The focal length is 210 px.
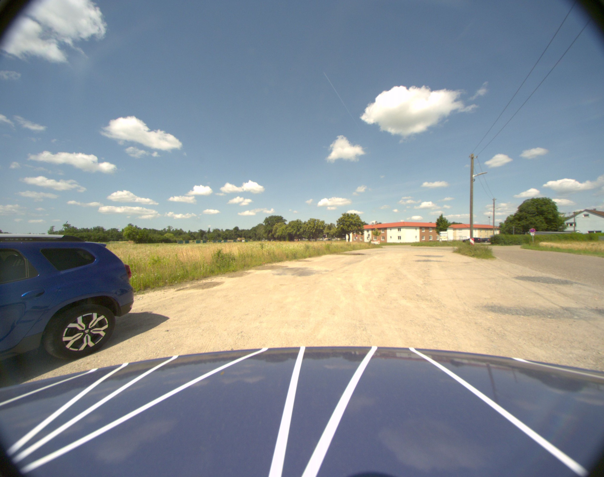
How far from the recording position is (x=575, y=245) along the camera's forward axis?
793 inches

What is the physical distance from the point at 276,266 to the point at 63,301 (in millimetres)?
10515

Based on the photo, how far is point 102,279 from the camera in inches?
125

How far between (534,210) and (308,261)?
99.4 meters

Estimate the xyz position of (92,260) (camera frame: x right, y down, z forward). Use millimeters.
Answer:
(-3149, 294, 3166)

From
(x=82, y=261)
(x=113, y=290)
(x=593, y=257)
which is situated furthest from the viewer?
(x=593, y=257)

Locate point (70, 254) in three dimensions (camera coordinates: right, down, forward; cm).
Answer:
(-330, 19, 301)

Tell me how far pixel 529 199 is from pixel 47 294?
116 m

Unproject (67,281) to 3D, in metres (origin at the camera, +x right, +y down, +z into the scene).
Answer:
(-3.18, 0.55, 2.86)

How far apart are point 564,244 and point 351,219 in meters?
42.2

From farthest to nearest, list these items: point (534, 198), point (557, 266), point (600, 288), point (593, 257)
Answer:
point (534, 198), point (593, 257), point (557, 266), point (600, 288)

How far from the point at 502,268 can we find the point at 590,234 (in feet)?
281

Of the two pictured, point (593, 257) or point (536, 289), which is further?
point (593, 257)

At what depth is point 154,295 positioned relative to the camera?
6773 mm

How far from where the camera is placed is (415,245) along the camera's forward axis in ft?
138

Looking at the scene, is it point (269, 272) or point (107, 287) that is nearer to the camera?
point (107, 287)

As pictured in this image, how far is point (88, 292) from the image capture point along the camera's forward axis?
9.78 feet

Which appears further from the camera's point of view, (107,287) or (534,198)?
(534,198)

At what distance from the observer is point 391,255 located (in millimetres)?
19819

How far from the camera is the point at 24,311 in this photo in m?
2.41

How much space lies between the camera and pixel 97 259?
3.30 meters

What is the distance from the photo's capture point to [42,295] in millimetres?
2579

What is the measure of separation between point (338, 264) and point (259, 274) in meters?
5.64
